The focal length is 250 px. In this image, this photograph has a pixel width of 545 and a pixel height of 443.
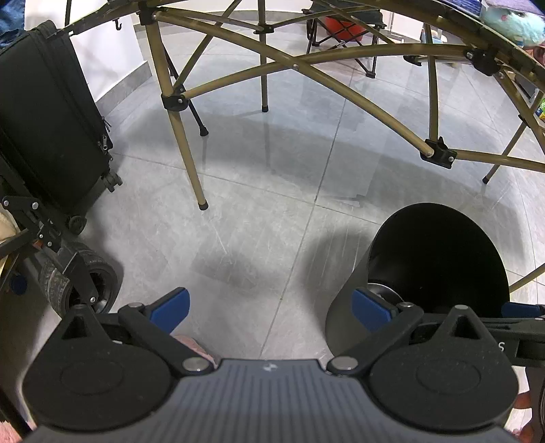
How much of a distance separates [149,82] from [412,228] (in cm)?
125.0

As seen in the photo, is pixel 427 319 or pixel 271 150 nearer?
pixel 427 319

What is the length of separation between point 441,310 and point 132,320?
44.8 cm

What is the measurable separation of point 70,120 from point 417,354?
26.63 inches

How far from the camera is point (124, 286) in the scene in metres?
0.50

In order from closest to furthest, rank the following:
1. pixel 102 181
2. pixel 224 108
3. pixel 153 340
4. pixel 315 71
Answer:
pixel 153 340
pixel 315 71
pixel 102 181
pixel 224 108

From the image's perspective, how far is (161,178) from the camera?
659mm

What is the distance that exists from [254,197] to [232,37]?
0.42 m

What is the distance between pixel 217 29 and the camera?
0.723 feet

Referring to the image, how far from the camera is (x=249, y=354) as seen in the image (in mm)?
439

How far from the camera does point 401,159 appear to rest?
0.68 m

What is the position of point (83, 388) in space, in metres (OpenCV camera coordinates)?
(-0.045, 0.038, 0.038)

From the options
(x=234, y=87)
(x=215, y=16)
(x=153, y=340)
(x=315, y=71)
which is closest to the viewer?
(x=153, y=340)

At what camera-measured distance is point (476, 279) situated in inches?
10.67

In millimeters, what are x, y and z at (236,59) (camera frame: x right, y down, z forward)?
(-173, -819, 1036)

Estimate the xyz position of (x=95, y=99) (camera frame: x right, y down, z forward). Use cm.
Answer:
(-74.4, -54.4, 78.0)

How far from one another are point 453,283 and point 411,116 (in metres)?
0.75

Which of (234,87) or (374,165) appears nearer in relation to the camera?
(374,165)

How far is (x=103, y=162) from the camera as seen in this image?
0.56 metres

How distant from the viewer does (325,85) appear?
0.806 feet

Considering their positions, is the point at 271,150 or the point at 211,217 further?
the point at 271,150

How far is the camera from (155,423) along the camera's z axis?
0.04m

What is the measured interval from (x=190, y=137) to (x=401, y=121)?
735 millimetres
